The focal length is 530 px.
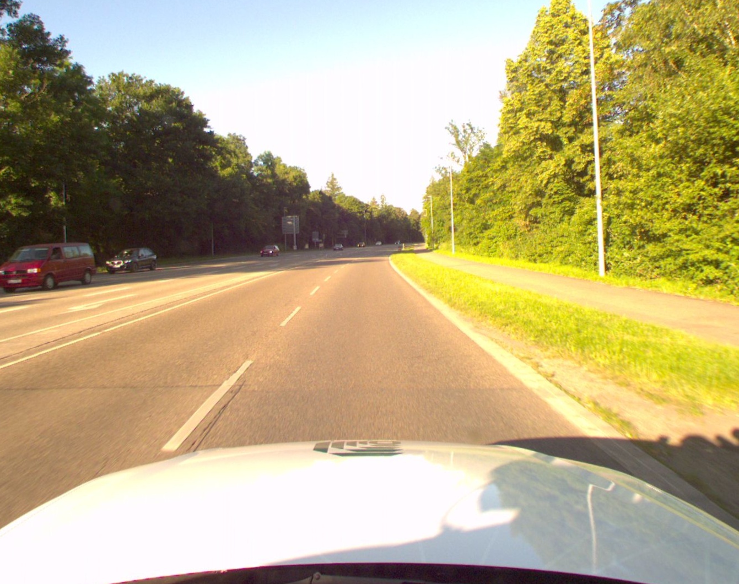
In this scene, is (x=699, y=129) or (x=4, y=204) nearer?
(x=699, y=129)

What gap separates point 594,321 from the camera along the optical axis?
9736mm

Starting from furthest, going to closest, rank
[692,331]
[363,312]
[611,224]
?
[611,224] → [363,312] → [692,331]

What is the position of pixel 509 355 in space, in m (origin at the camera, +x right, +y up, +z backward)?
(1.85, -0.80, -7.32)

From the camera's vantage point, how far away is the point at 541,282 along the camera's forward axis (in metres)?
18.5

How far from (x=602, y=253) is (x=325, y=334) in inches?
491

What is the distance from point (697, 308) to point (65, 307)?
1475 centimetres

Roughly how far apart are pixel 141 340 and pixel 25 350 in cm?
162

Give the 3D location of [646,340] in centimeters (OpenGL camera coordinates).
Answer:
(388, -64, -780)

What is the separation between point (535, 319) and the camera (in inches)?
397

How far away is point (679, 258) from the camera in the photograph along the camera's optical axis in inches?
540

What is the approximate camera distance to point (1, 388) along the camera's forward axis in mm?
5889

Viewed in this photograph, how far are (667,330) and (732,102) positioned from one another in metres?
6.54

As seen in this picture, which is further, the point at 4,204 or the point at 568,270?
the point at 4,204

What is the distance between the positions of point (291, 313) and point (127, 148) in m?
43.9

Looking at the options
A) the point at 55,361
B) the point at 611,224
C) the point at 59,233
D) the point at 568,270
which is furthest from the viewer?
the point at 59,233

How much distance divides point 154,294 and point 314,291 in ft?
16.9

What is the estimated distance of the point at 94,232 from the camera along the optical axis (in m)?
63.3

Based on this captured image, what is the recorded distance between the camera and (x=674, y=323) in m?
9.58

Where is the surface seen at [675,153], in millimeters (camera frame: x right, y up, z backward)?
(7906, 3567, -13908)

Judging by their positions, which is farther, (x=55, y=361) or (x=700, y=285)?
(x=700, y=285)

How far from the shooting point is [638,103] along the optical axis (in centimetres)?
1702

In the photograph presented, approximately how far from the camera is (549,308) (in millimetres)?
11709
